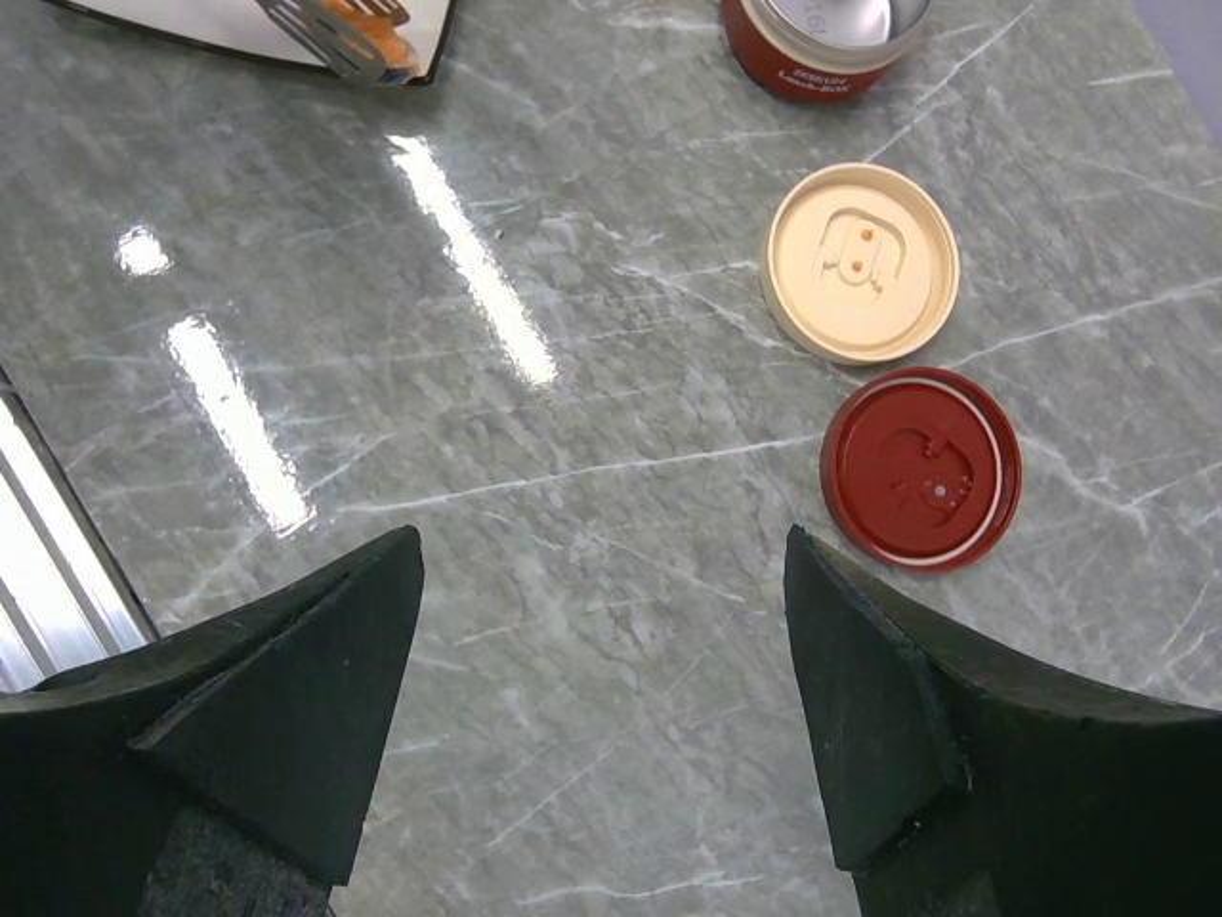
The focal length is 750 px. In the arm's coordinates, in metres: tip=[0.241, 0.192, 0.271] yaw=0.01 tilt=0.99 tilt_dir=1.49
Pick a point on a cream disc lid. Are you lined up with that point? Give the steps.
Cream disc lid: at (860, 266)
Spot straight below the gripper: (552, 540)
Error right in the picture ≈ 0.180 m
Error up in the picture ≈ 0.161 m
Picture right, in the arm's axes = (cos(yaw), sin(yaw)) = (cos(0.01), sin(0.01)) = (1.000, 0.010)
Picture up, in the arm's axes = (-sin(yaw), cos(yaw)) = (-0.010, 1.000)
Move = error right × picture right + error up × picture up = 0.180 × (1.000, 0.010) + 0.161 × (-0.010, 1.000) = (0.178, 0.163) m
Target = tip + move = (0.241, 0.192) + (0.178, 0.163) = (0.419, 0.355) m
Length of the move = √(0.178² + 0.163²) = 0.241 m
Lined up (within 0.02 m)? 0.241 ≥ 0.02, so no
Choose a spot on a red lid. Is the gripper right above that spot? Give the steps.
Red lid: at (923, 459)
Spot straight below the gripper: (552, 540)
Error right in the picture ≈ 0.216 m
Error up in the picture ≈ 0.047 m
Picture right, in the arm's axes = (cos(yaw), sin(yaw)) = (cos(0.01), sin(0.01)) = (1.000, 0.010)
Picture up, in the arm's axes = (-sin(yaw), cos(yaw)) = (-0.010, 1.000)
Move = error right × picture right + error up × picture up = 0.216 × (1.000, 0.010) + 0.047 × (-0.010, 1.000) = (0.216, 0.049) m
Target = tip + move = (0.241, 0.192) + (0.216, 0.049) = (0.457, 0.241) m
Length of the move = √(0.216² + 0.049²) = 0.221 m
Lined up (within 0.02 m)? 0.221 ≥ 0.02, so no
